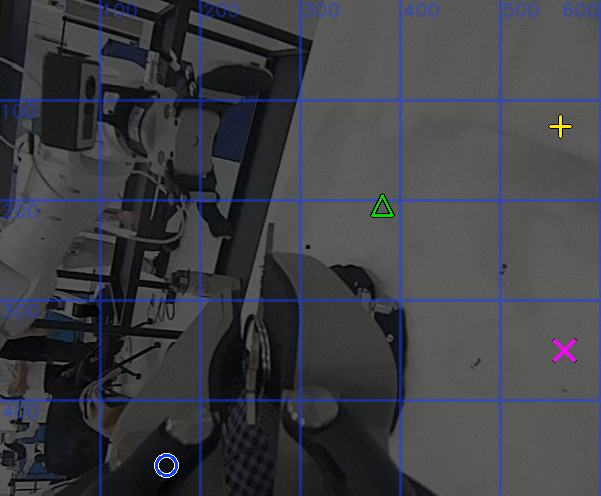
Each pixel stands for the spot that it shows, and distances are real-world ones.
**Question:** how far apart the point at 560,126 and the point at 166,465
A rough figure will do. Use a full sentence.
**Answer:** The point at 560,126 and the point at 166,465 sit about 355 millimetres from each other.

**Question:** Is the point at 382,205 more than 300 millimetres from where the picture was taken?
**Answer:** yes

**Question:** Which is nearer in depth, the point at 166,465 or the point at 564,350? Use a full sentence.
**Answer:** Out of the point at 166,465 and the point at 564,350, closest to the camera is the point at 166,465.

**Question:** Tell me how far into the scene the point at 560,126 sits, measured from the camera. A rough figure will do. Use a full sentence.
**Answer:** By my estimate, the point at 560,126 is 345 millimetres from the camera.

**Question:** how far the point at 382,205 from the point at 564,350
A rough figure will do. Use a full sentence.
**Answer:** The direct distance between the point at 382,205 and the point at 564,350 works out to 262 millimetres.

